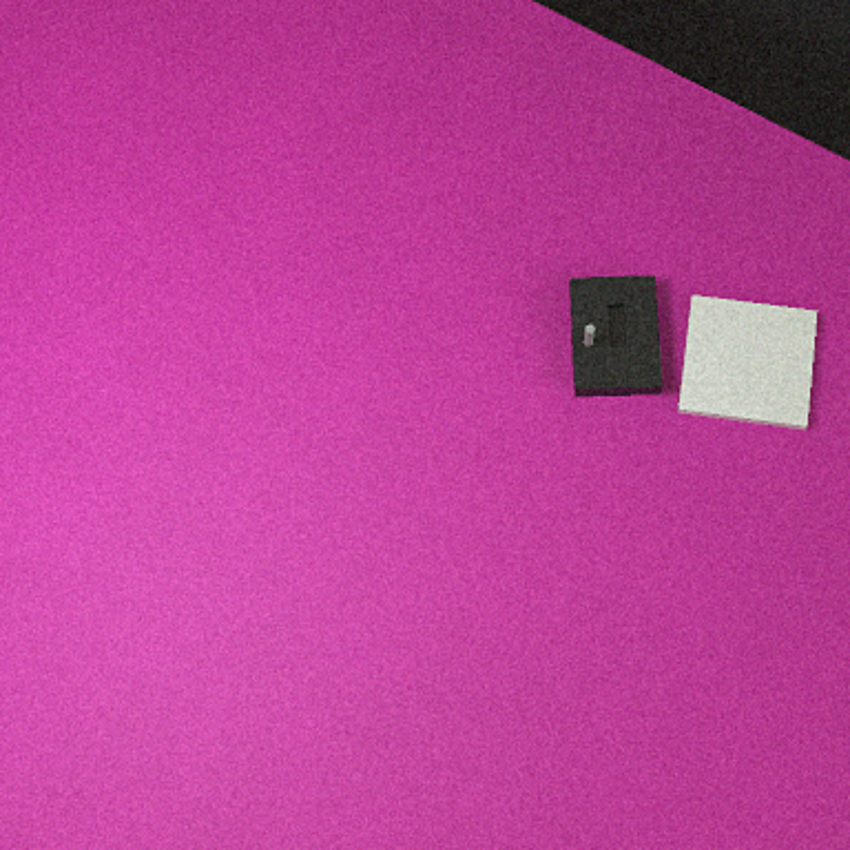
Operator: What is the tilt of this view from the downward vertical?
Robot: 20 degrees
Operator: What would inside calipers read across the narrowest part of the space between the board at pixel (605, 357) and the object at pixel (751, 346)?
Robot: 0.5 inches
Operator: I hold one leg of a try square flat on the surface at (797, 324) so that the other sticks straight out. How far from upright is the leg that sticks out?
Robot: 0 degrees
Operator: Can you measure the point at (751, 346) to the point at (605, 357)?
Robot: 3.6 inches
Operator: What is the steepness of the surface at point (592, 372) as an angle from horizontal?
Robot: 0 degrees
